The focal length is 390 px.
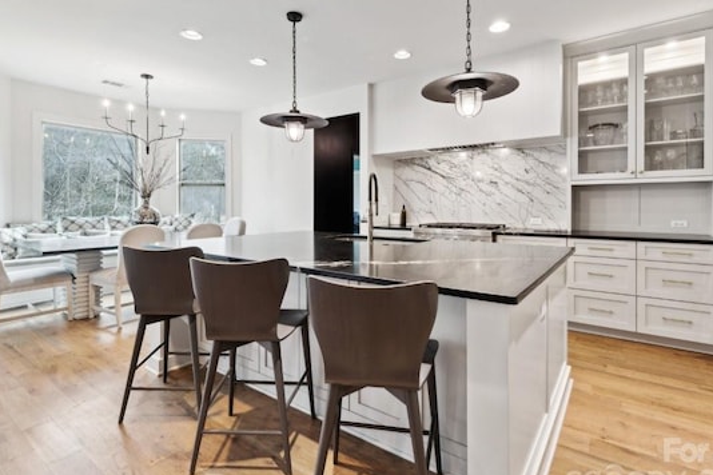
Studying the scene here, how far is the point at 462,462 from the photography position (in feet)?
5.30

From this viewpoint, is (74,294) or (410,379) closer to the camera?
(410,379)

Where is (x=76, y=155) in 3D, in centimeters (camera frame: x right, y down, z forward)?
(-388, -115, 565)

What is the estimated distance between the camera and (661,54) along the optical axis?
327 centimetres

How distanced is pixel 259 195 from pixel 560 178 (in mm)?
4450

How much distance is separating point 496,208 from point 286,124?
2.61 metres

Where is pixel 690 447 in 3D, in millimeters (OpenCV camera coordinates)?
(1592, 999, 1819)

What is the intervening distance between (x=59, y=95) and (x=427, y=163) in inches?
195

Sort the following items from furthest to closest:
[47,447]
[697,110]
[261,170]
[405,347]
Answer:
[261,170], [697,110], [47,447], [405,347]

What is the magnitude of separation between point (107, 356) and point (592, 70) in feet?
16.0

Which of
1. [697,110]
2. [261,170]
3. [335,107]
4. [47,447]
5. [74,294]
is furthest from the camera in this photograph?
[261,170]

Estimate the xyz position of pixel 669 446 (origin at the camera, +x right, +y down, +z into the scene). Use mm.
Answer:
(1495, 996, 1828)

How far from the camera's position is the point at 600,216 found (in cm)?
382

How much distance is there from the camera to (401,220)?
16.2ft

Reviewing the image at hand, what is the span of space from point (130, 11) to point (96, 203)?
3566mm

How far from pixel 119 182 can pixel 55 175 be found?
0.77 metres

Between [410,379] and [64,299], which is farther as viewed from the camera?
[64,299]

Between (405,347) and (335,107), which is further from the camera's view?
(335,107)

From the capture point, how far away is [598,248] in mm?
3292

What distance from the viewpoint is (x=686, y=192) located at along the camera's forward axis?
3.38 m

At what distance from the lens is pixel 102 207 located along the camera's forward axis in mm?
5908

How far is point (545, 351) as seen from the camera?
179 cm

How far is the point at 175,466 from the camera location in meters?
1.80
